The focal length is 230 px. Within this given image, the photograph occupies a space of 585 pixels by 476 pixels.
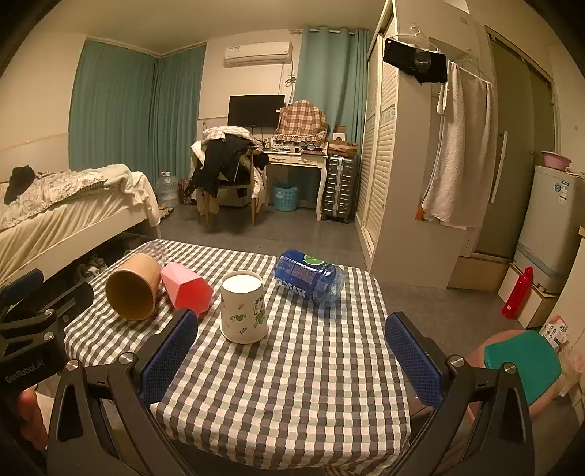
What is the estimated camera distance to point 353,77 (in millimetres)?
2100

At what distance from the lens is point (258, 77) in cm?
231.8

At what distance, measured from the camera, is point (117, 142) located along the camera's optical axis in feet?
7.38

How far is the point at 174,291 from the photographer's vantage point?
29.2 cm

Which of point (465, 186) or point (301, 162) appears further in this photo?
point (301, 162)

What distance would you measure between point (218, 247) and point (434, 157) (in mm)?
1638

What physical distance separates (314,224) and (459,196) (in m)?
1.52

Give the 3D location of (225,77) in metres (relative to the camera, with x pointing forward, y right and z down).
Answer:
(2.381, -0.916, -2.317)

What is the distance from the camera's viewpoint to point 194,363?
236 mm

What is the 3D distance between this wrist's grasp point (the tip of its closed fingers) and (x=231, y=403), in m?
0.16

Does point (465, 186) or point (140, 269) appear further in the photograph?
point (465, 186)

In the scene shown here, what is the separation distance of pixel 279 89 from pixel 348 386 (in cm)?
301.7

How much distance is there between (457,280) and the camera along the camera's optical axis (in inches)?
50.64

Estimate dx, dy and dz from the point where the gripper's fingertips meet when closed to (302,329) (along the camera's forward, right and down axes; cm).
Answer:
(18.8, 1.4, 8.7)

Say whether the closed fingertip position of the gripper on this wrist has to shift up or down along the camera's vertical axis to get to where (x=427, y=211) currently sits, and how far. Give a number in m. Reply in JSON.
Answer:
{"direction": "up", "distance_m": 0.236}

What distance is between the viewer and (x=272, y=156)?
2.29 m

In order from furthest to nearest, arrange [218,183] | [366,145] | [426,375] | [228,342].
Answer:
[366,145] → [218,183] → [228,342] → [426,375]

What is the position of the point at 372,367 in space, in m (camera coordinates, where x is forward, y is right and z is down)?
(0.250, 0.104, 0.159)

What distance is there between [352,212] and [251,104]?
1.87m

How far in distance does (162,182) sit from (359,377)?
2.96m

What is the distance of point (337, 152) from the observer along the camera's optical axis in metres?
2.19

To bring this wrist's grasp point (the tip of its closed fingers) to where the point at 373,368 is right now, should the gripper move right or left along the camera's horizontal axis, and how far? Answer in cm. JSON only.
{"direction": "right", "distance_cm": 10.5}

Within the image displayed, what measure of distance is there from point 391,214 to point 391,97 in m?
0.93

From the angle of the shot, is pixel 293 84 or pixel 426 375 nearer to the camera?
pixel 426 375

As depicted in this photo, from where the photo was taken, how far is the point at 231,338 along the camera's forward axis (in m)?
0.28

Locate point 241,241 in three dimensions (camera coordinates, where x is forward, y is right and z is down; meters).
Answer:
(1.837, -0.422, -0.033)

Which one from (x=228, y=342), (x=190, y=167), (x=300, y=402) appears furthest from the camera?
(x=190, y=167)
